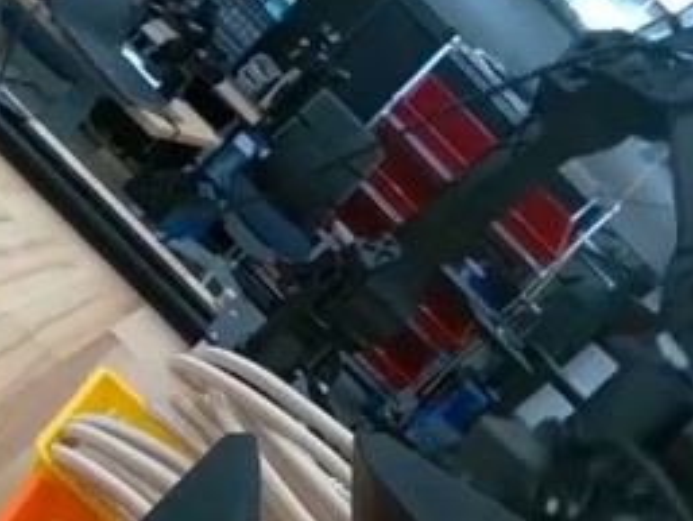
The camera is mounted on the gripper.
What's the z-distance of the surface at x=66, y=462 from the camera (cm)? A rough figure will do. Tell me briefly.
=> Around 31 centimeters.
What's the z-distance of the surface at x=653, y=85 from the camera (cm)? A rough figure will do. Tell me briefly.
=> Around 67 centimeters.
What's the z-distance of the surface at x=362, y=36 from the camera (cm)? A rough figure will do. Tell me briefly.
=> Around 412 centimeters.
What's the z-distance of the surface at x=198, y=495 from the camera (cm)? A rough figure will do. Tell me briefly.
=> Around 8 centimeters.
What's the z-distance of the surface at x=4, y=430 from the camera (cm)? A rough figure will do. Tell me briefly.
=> Around 41 centimeters.
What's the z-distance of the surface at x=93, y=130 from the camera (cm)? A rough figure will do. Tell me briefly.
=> Around 235 centimeters.
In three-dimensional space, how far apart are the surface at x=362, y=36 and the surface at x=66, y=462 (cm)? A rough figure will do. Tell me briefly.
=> Roughly 397 centimeters.
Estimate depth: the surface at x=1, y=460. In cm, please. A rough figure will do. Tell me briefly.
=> Close to 39 centimeters.
